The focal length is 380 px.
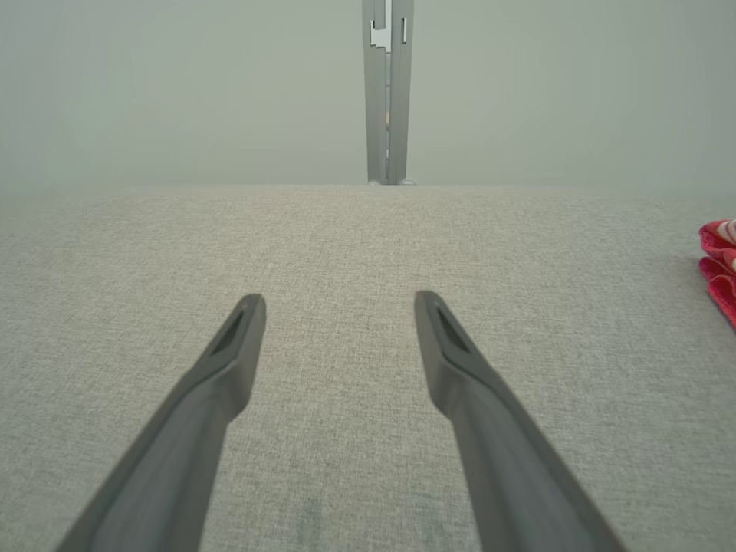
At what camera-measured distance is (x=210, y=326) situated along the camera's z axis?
23.6cm

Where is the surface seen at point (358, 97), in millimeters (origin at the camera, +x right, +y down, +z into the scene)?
(-17, -312, 658)

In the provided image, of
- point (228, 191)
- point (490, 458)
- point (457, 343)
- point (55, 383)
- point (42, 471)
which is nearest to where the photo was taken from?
point (490, 458)

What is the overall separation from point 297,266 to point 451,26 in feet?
1.705

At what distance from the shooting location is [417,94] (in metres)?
0.655

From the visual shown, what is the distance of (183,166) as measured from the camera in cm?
74.9

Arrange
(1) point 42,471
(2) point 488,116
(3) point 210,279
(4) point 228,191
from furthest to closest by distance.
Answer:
(2) point 488,116 > (4) point 228,191 > (3) point 210,279 > (1) point 42,471

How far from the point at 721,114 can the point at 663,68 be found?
0.131m

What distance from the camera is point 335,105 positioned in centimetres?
66.6

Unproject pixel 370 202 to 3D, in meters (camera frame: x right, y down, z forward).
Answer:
(0.002, -0.074, 0.384)

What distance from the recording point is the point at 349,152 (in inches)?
28.26

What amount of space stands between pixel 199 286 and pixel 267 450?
5.60 inches

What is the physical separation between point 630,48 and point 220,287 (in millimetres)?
693

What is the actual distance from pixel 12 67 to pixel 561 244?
0.980 m

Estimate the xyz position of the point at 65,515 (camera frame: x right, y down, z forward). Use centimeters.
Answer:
(-13.7, 11.0, 15.3)

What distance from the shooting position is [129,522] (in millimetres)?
50

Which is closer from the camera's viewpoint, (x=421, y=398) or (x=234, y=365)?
(x=234, y=365)

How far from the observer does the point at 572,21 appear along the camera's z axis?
576 mm

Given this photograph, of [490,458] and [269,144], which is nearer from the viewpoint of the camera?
[490,458]

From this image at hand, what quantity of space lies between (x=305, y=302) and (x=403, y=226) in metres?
0.125

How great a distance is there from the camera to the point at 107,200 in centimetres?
41.6

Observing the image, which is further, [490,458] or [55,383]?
[55,383]

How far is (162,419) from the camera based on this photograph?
0.066 meters
